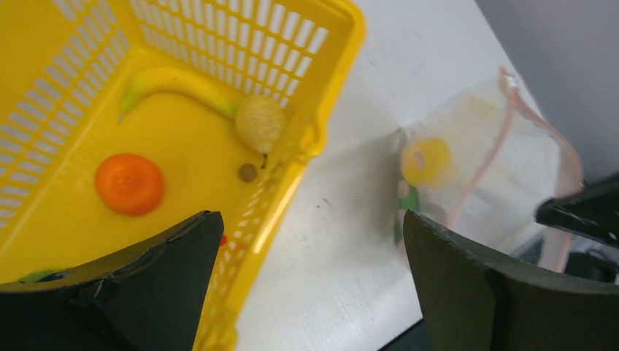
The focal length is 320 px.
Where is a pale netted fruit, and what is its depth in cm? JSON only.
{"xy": [260, 123], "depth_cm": 41.7}
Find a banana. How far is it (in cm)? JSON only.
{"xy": [179, 84], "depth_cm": 44.6}
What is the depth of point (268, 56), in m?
0.509
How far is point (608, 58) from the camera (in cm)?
54.0
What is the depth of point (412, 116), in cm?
57.3
